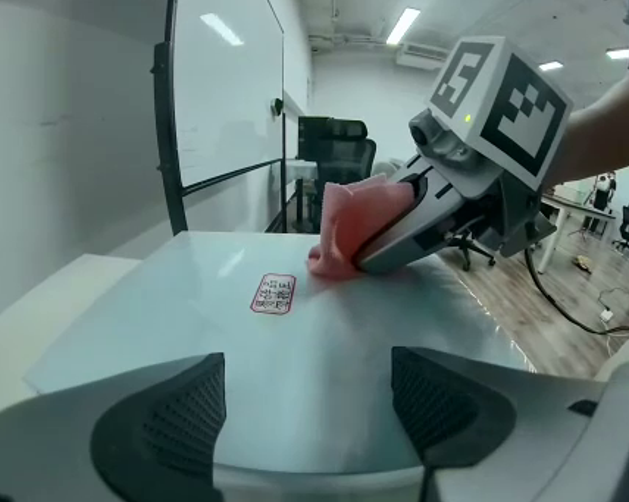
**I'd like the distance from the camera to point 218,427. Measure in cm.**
Around 7.3 cm

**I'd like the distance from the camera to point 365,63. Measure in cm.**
Around 403.6 cm

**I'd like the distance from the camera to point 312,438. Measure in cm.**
Around 7.6 cm

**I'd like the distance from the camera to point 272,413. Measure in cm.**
Around 8.6 cm

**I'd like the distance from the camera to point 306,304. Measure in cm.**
Around 15.7 cm

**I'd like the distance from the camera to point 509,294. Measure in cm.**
Around 130.8 cm

